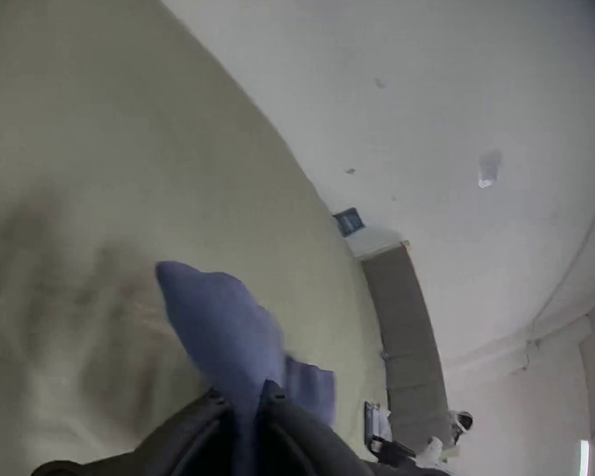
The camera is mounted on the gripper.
<question>Estimate the distance between the camera and pixel <110, 272>. Use cm. Leave out the unit.</question>
<answer>17.2</answer>
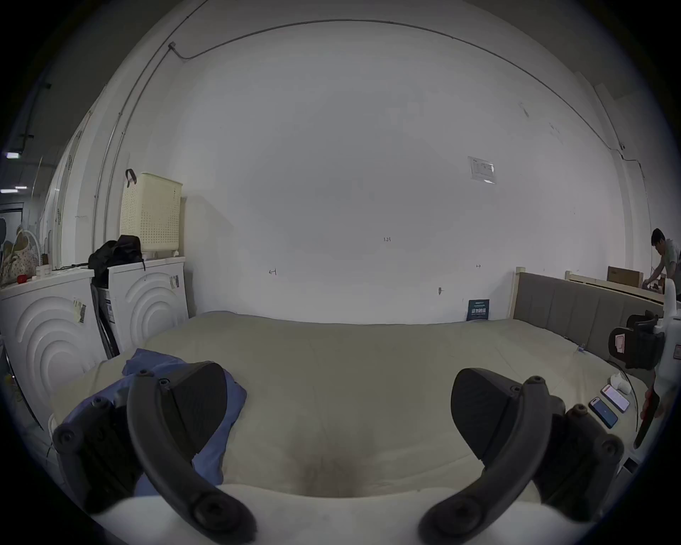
<question>Estimate the distance between the camera and pixel <297, 294>. Use cm. Leave out the unit.</question>
<answer>112.3</answer>
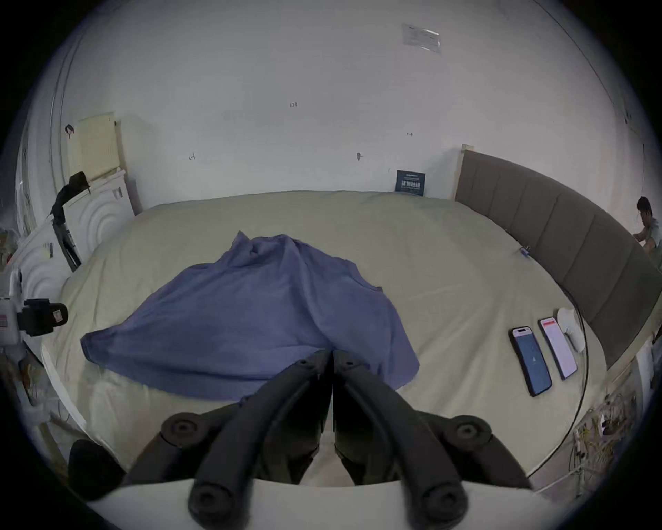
<question>Estimate the distance between the camera and pixel <161, 215>. Use cm. Leave out the unit.</question>
<answer>78.6</answer>
